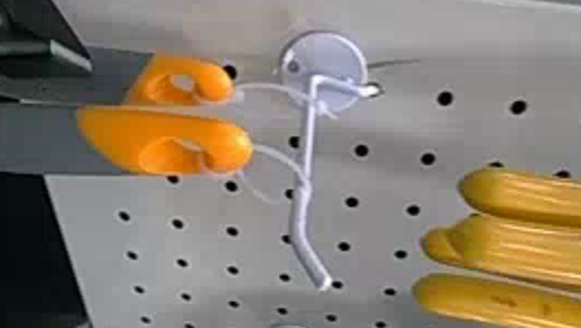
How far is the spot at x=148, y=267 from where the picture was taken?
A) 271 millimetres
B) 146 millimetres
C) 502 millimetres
A
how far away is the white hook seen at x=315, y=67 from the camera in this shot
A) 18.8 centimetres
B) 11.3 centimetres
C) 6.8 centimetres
A
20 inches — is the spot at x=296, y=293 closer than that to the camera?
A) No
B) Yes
B
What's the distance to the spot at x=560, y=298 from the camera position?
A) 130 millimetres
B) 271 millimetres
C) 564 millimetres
A
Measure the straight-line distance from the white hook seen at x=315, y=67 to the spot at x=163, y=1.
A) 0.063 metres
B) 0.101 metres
A
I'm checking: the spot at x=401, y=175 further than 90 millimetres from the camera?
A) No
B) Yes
B
